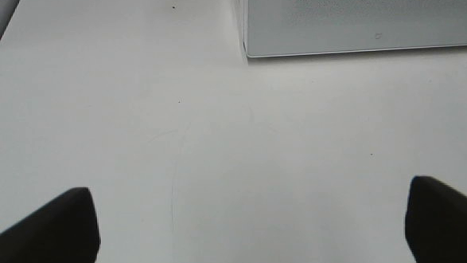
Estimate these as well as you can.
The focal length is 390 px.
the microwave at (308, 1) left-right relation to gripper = right
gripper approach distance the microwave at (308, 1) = 41.3cm
